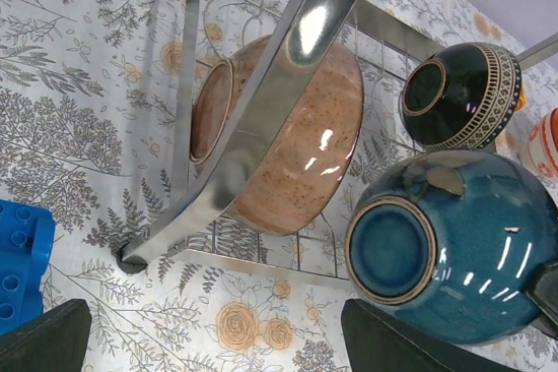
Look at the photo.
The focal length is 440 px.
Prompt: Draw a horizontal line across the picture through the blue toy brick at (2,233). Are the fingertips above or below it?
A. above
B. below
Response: B

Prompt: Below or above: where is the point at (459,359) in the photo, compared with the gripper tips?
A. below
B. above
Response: A

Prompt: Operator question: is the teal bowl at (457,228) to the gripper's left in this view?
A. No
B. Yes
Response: A

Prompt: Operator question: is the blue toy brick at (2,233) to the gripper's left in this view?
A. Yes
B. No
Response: A

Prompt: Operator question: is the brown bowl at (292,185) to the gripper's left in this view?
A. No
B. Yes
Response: A

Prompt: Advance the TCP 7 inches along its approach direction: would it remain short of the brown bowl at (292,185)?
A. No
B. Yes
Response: A

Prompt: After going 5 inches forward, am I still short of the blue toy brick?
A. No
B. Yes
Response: A

